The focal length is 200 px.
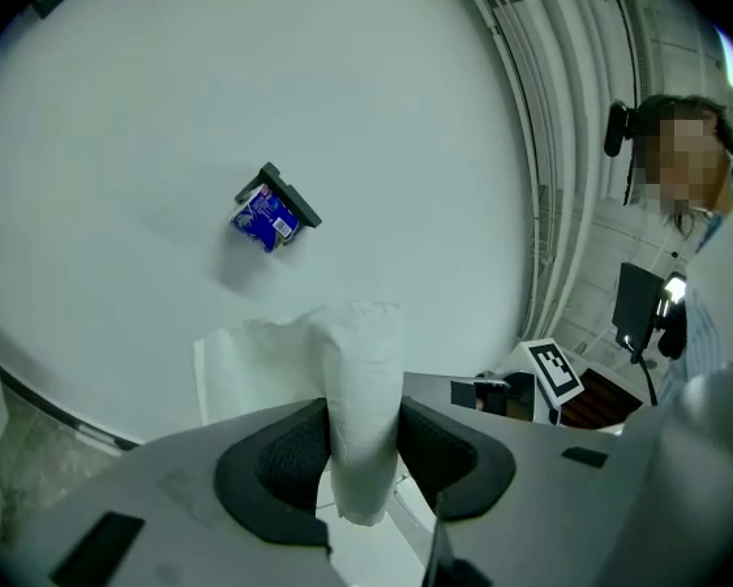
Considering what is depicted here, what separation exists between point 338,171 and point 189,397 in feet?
2.647

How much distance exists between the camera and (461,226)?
0.875 m

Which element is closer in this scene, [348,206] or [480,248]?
[348,206]

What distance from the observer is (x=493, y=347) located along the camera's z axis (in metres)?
2.179

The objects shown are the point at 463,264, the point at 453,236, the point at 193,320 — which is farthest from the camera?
the point at 463,264

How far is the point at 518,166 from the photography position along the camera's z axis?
1049 millimetres

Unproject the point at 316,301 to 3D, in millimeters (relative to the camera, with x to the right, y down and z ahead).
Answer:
(-155, 26, 595)

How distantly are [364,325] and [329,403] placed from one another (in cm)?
4.2

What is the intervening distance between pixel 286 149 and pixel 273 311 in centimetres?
42.2

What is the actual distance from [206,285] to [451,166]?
0.946m

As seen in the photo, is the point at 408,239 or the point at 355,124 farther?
the point at 408,239

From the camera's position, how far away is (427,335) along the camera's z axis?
1.059m

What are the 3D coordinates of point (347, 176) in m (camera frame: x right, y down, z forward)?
(-0.050, -0.323, 0.501)

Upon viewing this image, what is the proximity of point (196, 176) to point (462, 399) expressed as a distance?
57.0cm

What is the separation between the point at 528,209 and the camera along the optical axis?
1.383m

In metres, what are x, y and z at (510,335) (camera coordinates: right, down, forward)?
(2.217, 0.630, 2.618)

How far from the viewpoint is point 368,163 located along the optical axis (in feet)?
1.697

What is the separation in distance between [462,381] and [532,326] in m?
3.551

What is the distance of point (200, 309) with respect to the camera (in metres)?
0.404

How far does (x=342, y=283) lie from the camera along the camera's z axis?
2.052 ft

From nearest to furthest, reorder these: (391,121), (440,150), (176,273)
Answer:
(176,273), (391,121), (440,150)

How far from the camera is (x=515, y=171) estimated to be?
41.09 inches

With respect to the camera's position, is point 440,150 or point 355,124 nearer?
point 355,124
